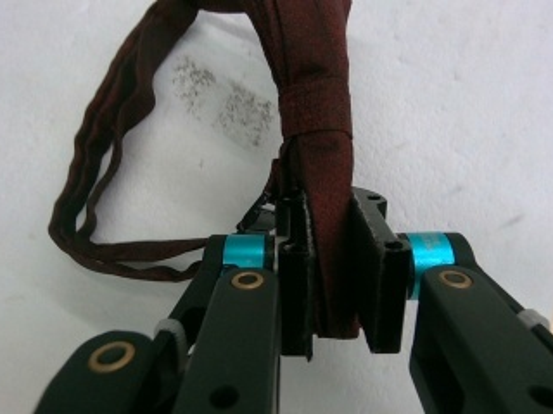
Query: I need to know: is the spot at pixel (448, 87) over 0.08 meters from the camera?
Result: Yep
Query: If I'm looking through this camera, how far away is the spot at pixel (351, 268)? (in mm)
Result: 94 millimeters
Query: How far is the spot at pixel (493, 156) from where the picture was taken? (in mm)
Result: 143 millimeters
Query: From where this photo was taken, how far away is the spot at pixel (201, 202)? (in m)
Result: 0.143 meters
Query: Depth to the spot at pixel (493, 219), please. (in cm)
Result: 13.5 centimeters
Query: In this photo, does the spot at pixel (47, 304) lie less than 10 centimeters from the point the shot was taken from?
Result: Nope
